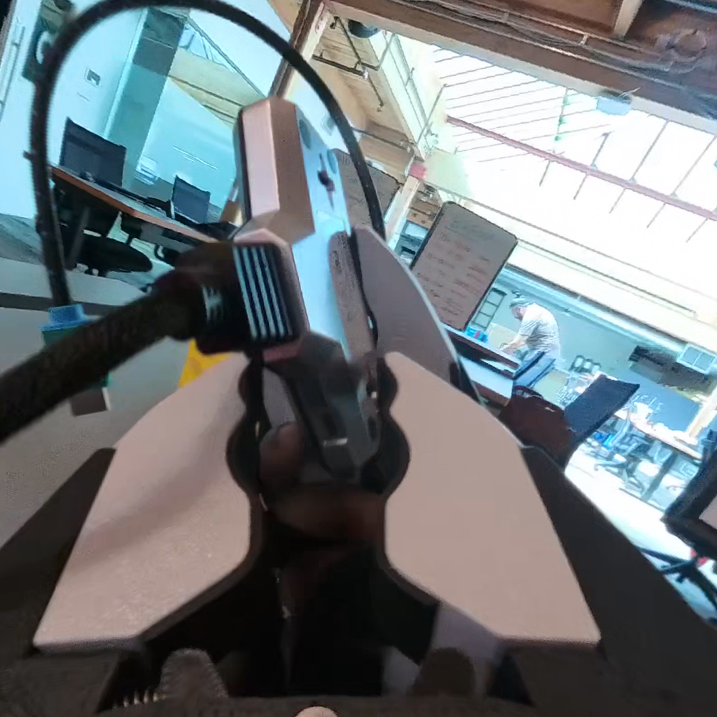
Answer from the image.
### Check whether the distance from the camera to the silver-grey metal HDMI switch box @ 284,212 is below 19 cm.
yep

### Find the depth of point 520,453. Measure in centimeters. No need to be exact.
9 cm

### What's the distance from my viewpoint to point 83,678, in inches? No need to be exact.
2 in

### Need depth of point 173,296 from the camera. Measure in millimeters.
80 mm

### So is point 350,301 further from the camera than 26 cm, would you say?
nope

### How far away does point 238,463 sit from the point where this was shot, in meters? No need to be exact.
0.09 m

